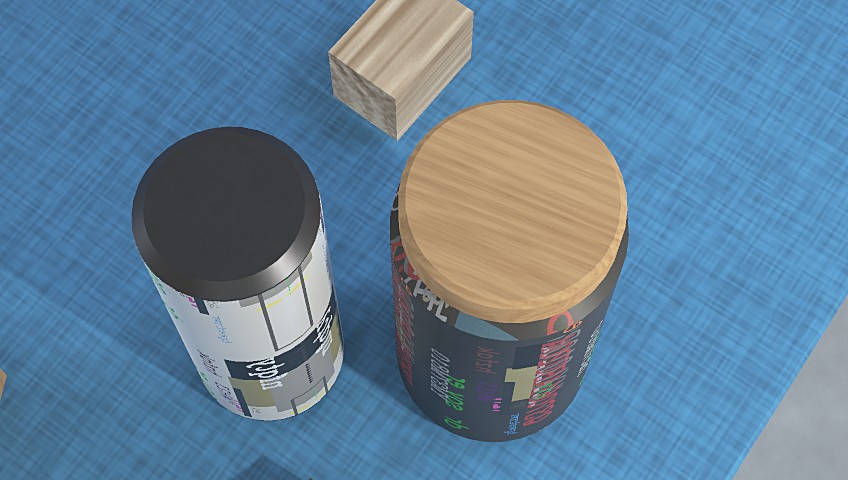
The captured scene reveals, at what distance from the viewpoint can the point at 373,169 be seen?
555mm

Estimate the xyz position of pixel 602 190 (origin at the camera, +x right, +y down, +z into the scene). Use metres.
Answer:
(0.049, -0.014, 0.399)

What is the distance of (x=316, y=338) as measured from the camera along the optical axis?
0.461 m

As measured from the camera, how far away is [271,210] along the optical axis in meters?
0.403

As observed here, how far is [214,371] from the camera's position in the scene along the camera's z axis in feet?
1.535

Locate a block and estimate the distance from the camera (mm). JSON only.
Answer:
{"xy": [400, 59], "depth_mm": 533}

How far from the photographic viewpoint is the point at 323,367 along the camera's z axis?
491mm

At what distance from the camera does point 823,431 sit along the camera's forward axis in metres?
1.474

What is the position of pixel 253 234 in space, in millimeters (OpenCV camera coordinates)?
(-47, -2, 400)

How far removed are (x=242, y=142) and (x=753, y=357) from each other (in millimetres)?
218

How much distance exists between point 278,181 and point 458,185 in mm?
51

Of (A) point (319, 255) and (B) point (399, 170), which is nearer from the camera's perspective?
(A) point (319, 255)

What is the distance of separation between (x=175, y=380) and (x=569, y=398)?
14.2 centimetres

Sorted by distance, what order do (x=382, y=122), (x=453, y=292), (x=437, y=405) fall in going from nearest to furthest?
(x=453, y=292) → (x=437, y=405) → (x=382, y=122)

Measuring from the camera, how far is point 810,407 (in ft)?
4.867

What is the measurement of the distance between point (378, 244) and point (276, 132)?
61 millimetres

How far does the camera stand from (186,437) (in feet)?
1.691

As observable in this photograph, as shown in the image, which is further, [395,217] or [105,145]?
[105,145]
